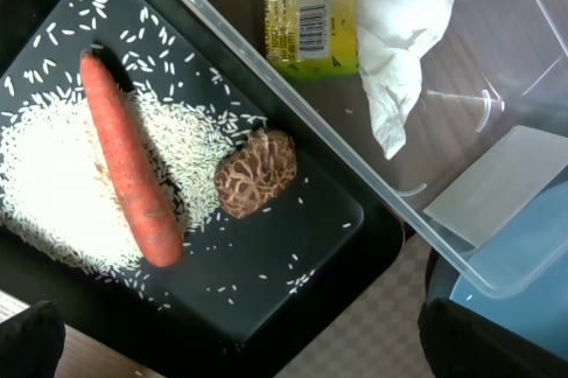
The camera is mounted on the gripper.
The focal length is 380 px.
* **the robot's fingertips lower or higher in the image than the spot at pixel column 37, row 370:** higher
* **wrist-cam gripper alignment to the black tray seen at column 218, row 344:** 1.9 cm to the left, 18.0 cm down
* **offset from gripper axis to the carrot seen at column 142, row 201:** 5.9 cm to the left, 3.6 cm down
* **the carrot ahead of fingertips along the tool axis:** 12.9 cm
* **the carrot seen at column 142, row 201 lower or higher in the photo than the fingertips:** higher
